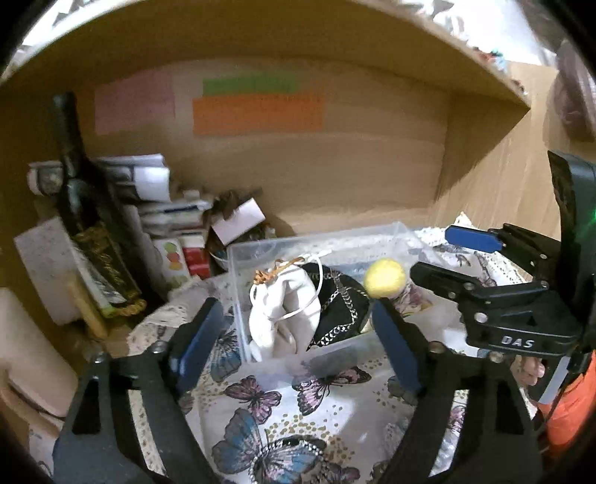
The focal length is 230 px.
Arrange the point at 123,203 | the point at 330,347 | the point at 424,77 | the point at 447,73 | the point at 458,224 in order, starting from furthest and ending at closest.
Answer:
1. the point at 458,224
2. the point at 424,77
3. the point at 447,73
4. the point at 123,203
5. the point at 330,347

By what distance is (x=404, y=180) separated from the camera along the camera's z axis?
44.9 cm

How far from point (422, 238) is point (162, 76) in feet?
1.789

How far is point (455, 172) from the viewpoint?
0.414m

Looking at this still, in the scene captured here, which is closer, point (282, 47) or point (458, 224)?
point (282, 47)

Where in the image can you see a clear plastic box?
[238,257]

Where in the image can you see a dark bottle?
(85, 209)

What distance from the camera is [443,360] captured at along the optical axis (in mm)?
61

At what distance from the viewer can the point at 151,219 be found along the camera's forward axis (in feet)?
0.734

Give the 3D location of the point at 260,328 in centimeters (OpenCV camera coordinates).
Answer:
(-3.0, 7.0, 17.2)

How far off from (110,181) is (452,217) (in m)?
0.619

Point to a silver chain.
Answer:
(353, 315)

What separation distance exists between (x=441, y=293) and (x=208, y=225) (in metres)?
0.280

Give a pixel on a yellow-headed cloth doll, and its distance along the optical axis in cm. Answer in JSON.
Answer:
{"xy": [384, 277], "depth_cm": 22.5}

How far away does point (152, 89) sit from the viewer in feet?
0.764

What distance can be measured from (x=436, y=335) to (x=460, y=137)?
0.419 meters

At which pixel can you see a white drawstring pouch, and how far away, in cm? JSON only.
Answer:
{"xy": [283, 317], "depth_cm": 17.9}

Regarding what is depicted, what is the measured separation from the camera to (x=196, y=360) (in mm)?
77

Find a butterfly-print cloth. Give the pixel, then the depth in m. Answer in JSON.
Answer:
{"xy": [268, 417], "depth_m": 0.160}

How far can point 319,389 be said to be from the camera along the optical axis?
0.619 feet

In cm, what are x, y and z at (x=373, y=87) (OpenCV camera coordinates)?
(13.6, -27.4, 32.6)

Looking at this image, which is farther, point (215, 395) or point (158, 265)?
point (158, 265)

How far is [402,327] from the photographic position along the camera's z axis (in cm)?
8.2
